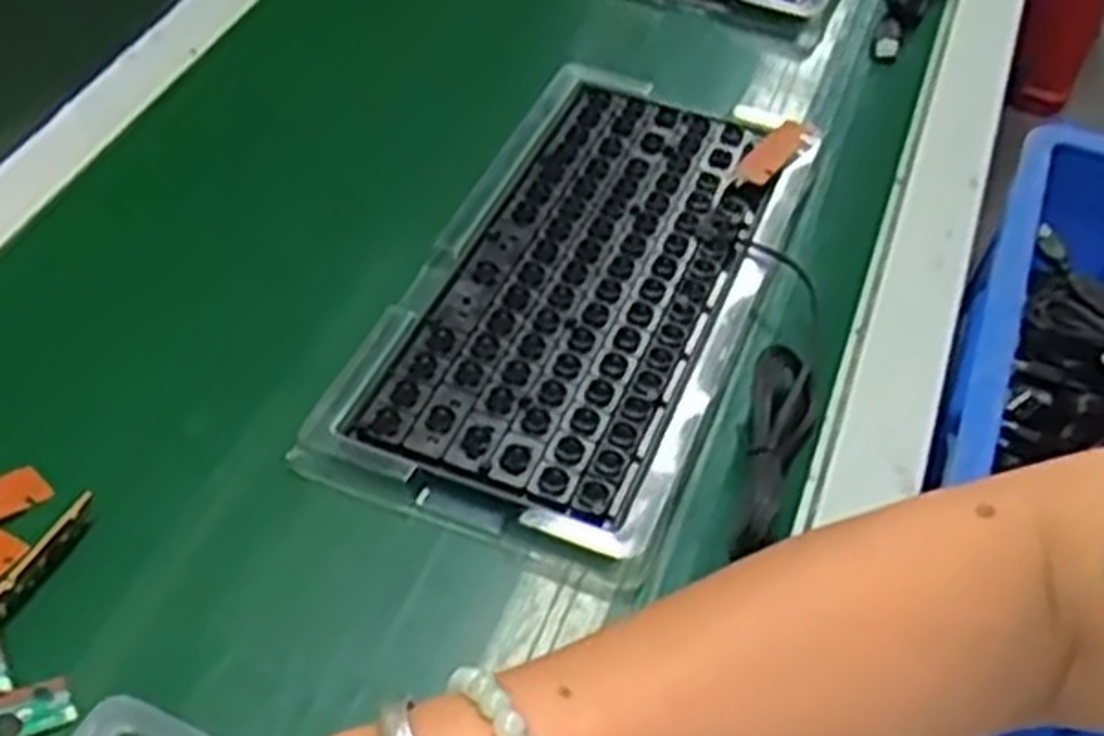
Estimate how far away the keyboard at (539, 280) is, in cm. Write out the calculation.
Opposite edges: (660, 102), (473, 495)
Physical span ~ 21.1 cm
Apparent span = sqrt((660 - 473)**2 + (495 - 102)**2) = 435 px
Focal length ~ 1180 px
Depth = focal length * physical span / apparent span = 1180 * 21.1 / 435 = 57.2 cm
